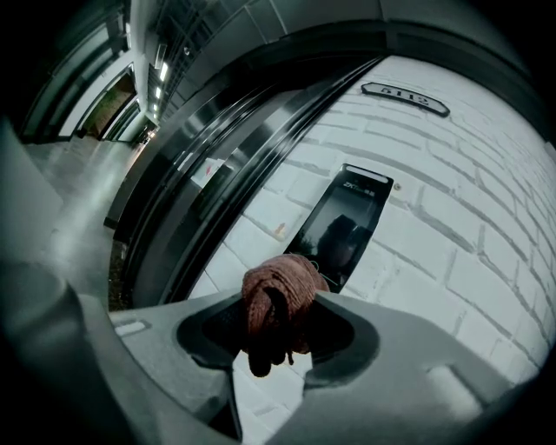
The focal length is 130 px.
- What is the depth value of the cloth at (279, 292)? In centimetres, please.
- 7.2 centimetres
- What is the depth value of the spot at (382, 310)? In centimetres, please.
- 5.4 centimetres
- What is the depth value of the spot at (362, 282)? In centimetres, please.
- 12.5 centimetres
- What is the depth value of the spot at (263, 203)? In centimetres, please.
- 21.9 centimetres
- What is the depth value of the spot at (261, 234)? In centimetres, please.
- 19.8 centimetres
